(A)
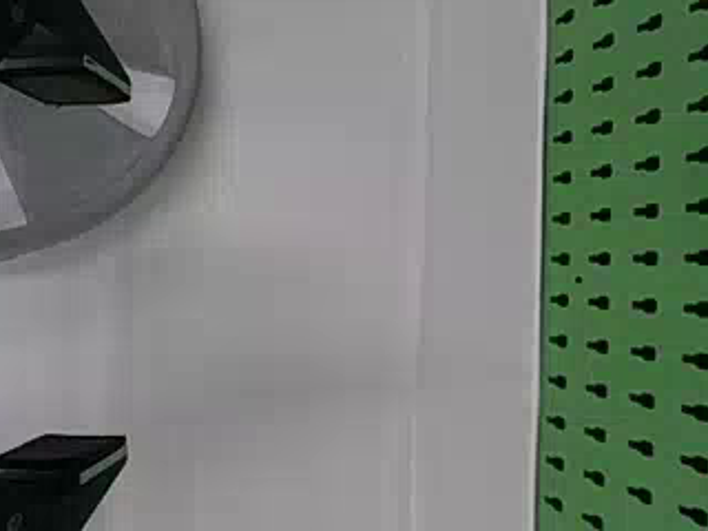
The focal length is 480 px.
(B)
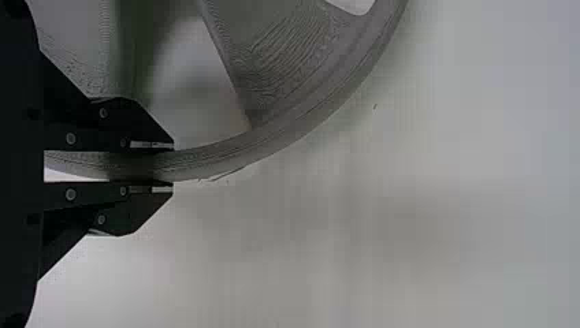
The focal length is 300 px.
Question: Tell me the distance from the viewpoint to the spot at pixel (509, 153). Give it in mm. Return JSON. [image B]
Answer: {"estimate_mm": 204}

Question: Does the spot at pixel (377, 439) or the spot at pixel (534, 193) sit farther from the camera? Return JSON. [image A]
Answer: {"estimate": "spot at pixel (534, 193)"}

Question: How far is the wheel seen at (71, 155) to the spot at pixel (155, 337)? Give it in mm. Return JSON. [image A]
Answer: {"estimate_mm": 137}

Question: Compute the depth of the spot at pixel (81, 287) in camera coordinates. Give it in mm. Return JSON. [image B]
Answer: {"estimate_mm": 185}

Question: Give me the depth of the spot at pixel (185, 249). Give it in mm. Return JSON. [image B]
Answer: {"estimate_mm": 189}

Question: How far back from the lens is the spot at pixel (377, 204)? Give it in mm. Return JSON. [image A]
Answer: {"estimate_mm": 462}

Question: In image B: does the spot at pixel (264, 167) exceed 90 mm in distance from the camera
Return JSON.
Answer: {"estimate": true}

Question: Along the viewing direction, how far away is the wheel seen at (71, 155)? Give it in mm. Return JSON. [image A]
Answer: {"estimate_mm": 311}

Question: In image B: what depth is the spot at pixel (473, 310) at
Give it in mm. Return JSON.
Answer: {"estimate_mm": 202}

